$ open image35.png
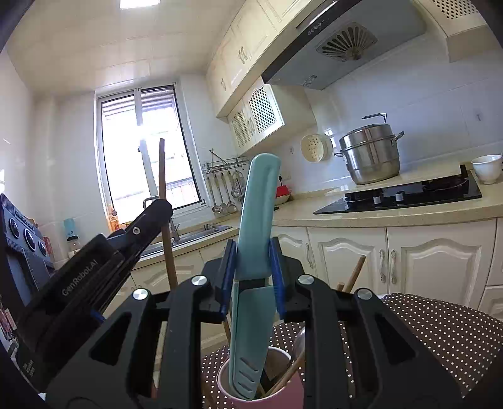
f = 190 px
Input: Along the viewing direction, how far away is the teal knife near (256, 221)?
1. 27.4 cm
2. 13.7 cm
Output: 2
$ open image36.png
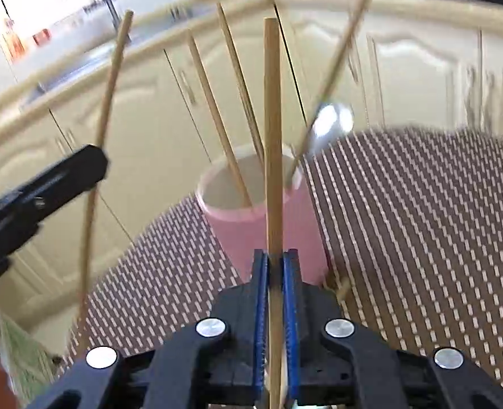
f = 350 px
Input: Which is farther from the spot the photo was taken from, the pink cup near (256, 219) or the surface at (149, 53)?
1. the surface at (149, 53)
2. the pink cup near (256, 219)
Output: 1
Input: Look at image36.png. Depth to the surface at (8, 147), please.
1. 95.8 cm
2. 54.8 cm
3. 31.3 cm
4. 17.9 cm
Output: 1
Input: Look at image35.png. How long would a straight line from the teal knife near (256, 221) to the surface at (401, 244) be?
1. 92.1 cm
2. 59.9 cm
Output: 2
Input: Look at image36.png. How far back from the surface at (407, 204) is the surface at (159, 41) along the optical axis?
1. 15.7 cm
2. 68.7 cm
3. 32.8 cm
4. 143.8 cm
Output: 2
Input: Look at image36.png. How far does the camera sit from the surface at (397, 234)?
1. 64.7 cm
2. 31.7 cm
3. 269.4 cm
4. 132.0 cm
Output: 2
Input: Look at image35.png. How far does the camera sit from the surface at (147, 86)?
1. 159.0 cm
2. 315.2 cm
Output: 1
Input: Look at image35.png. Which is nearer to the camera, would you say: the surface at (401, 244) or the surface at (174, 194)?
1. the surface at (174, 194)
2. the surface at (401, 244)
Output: 2
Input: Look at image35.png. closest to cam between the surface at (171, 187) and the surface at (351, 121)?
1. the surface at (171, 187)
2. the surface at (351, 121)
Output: 2
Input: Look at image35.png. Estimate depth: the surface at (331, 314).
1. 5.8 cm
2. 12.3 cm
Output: 1
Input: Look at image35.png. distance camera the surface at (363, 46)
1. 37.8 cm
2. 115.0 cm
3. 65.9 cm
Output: 3
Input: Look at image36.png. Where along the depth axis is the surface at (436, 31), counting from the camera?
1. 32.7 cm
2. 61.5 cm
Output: 2
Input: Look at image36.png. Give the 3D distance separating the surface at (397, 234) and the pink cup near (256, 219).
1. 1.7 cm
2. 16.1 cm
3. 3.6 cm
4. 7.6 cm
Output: 2
